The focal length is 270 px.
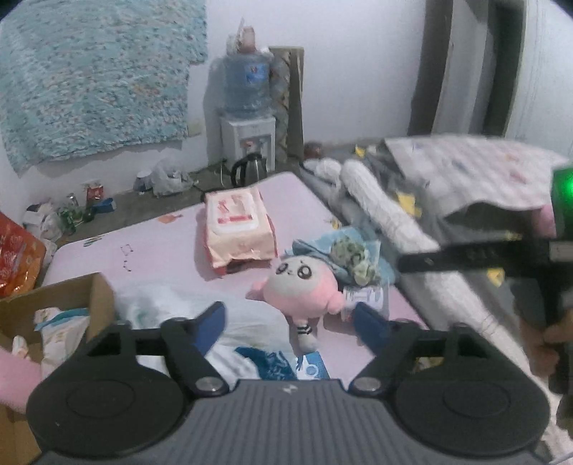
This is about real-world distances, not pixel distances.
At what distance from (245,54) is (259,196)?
1168 millimetres

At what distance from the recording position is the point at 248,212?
46.3cm

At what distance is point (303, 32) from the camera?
1359 millimetres

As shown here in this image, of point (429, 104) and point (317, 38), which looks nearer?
point (317, 38)

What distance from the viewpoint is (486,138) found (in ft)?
2.357

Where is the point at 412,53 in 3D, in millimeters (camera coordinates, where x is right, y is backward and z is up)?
(1095, -1756, 1687)

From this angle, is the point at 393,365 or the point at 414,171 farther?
the point at 414,171

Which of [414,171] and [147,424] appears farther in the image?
[414,171]

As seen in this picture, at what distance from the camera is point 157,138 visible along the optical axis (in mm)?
1435

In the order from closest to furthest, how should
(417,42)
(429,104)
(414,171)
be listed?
(414,171) → (417,42) → (429,104)

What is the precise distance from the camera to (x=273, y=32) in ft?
4.249

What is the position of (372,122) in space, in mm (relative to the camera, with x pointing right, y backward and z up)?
(720, -2062, 1039)

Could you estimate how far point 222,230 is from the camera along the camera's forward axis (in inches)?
16.74

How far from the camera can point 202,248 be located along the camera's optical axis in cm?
47.5

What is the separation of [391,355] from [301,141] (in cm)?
181.2

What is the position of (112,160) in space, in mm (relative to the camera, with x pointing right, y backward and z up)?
(-1121, -1376, 527)

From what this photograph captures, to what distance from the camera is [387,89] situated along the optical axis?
1.906 metres

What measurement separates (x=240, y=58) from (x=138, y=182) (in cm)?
100.1

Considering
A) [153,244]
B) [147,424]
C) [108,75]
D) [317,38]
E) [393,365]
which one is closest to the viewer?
[147,424]

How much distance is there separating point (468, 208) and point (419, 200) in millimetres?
150

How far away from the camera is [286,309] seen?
1.065 feet

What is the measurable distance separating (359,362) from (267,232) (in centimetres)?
24.1

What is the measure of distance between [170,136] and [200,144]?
0.220m
